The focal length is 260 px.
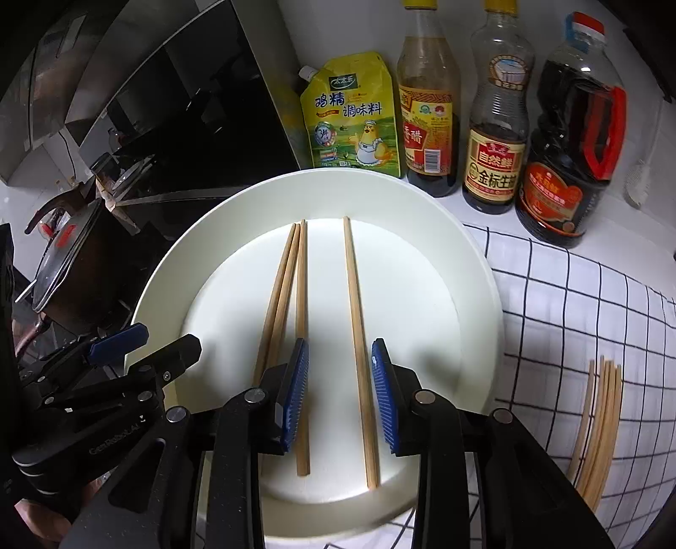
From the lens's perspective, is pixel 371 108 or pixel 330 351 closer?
pixel 330 351

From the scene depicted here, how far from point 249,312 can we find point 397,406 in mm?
182

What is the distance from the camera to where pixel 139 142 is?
19.46 inches

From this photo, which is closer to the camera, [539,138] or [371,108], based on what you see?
[539,138]

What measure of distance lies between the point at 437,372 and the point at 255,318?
15.7 cm

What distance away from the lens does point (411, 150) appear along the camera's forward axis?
24.7cm

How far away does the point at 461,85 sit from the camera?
174 mm

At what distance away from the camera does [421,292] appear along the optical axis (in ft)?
0.66

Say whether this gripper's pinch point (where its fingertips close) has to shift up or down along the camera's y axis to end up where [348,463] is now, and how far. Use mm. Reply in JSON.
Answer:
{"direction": "down", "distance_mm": 80}

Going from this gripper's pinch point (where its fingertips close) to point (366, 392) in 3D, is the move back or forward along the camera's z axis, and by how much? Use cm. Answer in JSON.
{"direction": "forward", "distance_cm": 3.8}

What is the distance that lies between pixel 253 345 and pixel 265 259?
9.2 cm

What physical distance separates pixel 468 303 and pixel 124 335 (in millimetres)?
252

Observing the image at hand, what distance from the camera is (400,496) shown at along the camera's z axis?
99mm

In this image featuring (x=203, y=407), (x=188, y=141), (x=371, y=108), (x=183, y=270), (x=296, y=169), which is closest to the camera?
(x=203, y=407)

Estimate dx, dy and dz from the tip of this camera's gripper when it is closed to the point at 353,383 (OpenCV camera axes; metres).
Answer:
(0.009, 0.031, 0.046)

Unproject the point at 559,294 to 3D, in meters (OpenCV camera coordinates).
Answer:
(0.210, 0.005, 0.183)

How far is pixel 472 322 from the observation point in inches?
6.05

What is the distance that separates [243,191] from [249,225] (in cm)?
4.0

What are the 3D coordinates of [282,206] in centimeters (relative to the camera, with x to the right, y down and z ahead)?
(-5.9, -8.5, 25.6)

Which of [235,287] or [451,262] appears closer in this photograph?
[451,262]

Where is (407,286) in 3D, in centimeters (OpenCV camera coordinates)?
(5.5, -0.1, 20.7)

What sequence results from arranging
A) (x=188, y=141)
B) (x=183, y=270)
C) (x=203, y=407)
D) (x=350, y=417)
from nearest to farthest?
(x=350, y=417) → (x=203, y=407) → (x=183, y=270) → (x=188, y=141)

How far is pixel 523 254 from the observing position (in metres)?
0.20

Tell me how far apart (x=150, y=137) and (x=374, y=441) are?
851mm

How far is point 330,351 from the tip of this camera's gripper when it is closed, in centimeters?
6.4

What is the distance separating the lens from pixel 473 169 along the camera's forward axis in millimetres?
229

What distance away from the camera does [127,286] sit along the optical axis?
25.7 centimetres
